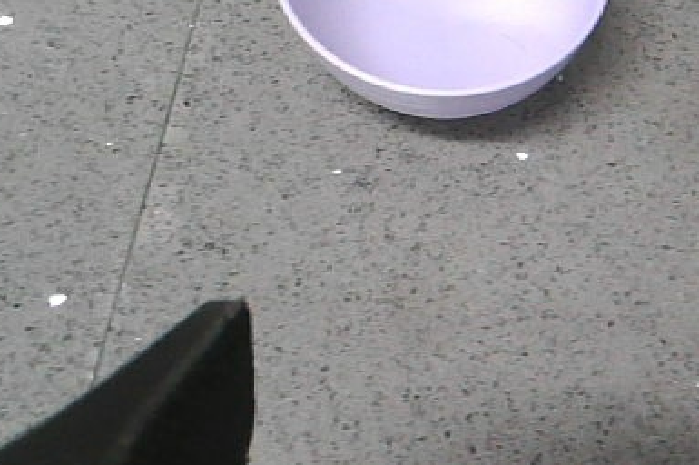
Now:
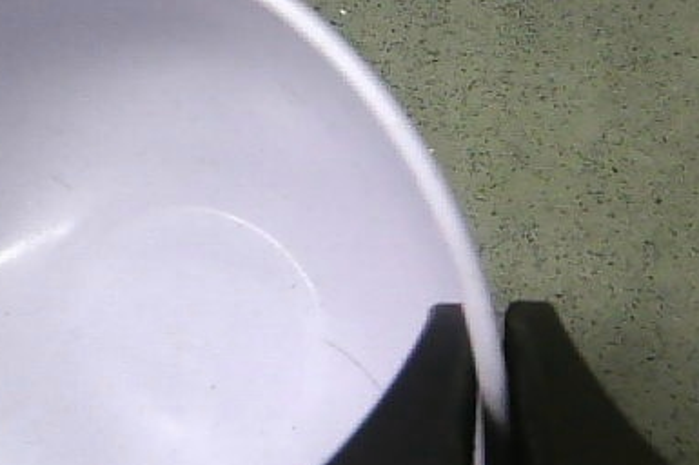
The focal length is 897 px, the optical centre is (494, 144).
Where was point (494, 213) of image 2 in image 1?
hidden
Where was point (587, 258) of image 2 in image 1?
[644, 126]
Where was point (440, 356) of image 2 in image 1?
on the gripper
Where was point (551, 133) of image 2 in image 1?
out of view
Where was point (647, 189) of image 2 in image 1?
out of view
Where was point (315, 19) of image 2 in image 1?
moved
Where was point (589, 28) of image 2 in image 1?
out of view
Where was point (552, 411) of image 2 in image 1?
on the gripper
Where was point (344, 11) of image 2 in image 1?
out of view
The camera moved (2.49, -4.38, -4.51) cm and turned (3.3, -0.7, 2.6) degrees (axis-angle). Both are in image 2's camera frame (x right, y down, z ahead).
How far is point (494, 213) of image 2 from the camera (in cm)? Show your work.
Match in image 1: hidden, so can't triangulate
Depth by eye ~ 44.1 cm
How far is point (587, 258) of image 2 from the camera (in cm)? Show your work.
Match in image 1: (644, 126)
Lens distortion: small
Corrected for the turn = (644, 126) rotated by (-3.3, 0.7, -2.6) degrees = (656, 171)
Parallax in y = 171 - 258 = -87 px
Pixels from centre = 171 - 144 = 27 px
Depth = (focal length * move down - pixels from centre * move ahead) / parallax = (897 * (-4.38) - 27 * (-4.51)) / (-87) = (-3928.86 - (-121.77)) / (-87) = -3807.09 / (-87) = 43.8 cm
